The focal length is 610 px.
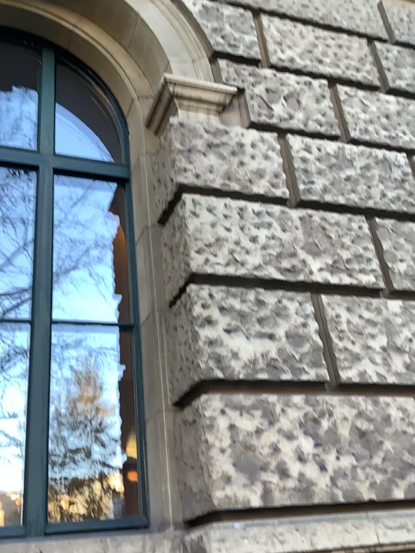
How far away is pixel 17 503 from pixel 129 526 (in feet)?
1.67

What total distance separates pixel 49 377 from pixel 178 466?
2.60 feet

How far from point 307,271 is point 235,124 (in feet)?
3.21

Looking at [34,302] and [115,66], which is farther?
[115,66]

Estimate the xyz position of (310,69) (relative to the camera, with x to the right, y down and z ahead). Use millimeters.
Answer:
(665, -1333, 3902)

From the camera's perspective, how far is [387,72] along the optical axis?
4.19 metres

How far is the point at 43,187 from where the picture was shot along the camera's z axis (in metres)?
3.47

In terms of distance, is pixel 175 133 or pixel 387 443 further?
pixel 175 133

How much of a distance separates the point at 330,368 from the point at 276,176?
1091mm

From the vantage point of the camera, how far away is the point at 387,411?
9.42 ft

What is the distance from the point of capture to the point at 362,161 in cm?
363

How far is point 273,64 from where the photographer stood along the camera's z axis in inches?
150

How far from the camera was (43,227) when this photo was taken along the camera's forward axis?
3.32 m

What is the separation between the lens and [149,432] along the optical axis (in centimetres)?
288

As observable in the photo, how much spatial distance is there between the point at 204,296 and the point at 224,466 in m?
0.73

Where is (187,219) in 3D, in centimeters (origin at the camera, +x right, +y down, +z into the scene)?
(-10, -28, 298)

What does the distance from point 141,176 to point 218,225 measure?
0.68 meters

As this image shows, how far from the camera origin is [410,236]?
11.3 feet

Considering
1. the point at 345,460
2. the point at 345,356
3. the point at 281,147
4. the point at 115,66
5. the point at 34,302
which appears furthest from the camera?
the point at 115,66

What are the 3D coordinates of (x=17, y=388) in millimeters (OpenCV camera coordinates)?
(-914, 539, 2946)

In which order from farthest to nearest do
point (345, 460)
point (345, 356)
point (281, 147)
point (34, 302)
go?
point (281, 147) > point (34, 302) > point (345, 356) > point (345, 460)

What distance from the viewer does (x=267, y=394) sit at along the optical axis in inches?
105
